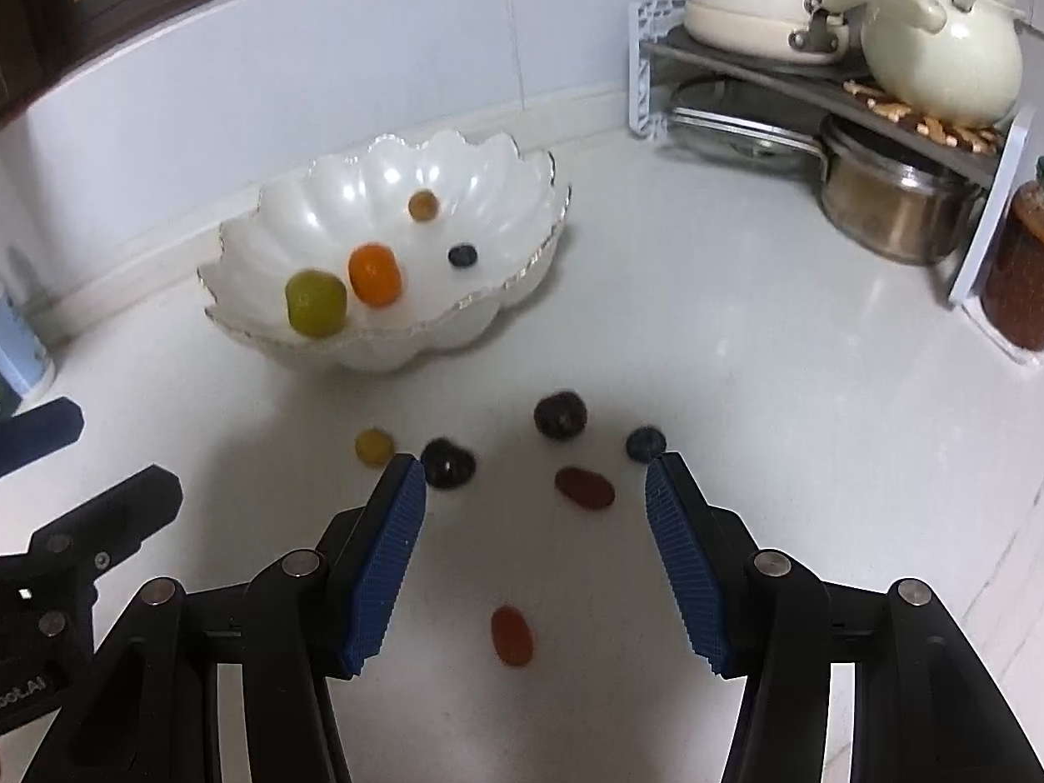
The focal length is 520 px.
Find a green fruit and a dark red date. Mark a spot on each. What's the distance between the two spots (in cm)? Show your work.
Green fruit: at (316, 302), depth: about 32.6 cm
Dark red date: at (584, 488), depth: about 24.8 cm
Gap in the image plane: about 19.8 cm
Depth gap = 32.6 - 24.8 = 7.8 cm
Straight-line distance = sqrt(gap in the image plane^2 + depth gap^2) = sqrt(19.8^2 + 7.8^2) = 21.3 cm
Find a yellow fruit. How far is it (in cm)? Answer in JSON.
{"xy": [374, 446], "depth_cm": 27.1}
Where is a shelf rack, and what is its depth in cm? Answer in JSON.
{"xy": [845, 86], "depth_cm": 35.0}
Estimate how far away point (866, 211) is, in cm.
37.1
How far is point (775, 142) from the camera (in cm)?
42.1
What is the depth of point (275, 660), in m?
0.052
